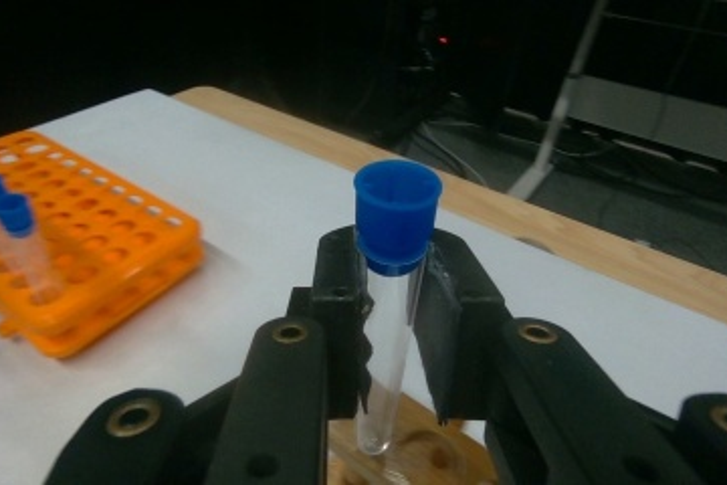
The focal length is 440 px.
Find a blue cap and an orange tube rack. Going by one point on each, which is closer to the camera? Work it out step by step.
Blue cap: at (396, 184), depth ≈ 7.1 cm
Orange tube rack: at (124, 247), depth ≈ 29.7 cm
Depths: 7.1 < 29.7
Closer to the camera: blue cap
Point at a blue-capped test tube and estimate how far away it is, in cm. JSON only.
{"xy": [23, 255], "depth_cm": 23.4}
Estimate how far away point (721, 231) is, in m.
1.475
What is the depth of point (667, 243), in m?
1.419
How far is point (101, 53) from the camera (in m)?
1.170
